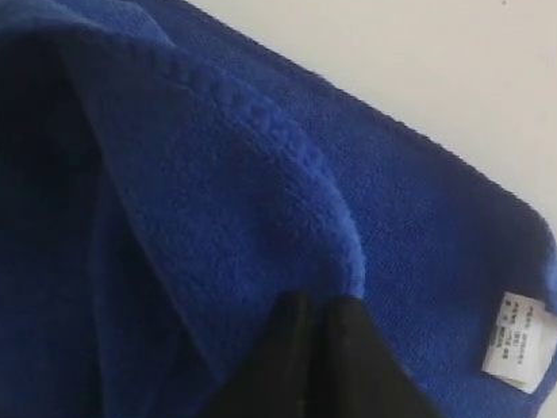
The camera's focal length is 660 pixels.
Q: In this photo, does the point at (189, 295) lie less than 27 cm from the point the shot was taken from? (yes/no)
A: Yes
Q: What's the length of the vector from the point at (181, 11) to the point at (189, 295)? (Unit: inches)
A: About 5.0 in
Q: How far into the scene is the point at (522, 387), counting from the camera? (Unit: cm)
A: About 19.7 cm
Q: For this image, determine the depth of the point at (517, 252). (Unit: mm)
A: About 205 mm
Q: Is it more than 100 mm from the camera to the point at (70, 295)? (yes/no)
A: Yes
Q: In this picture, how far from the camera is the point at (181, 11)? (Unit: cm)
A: About 22.9 cm
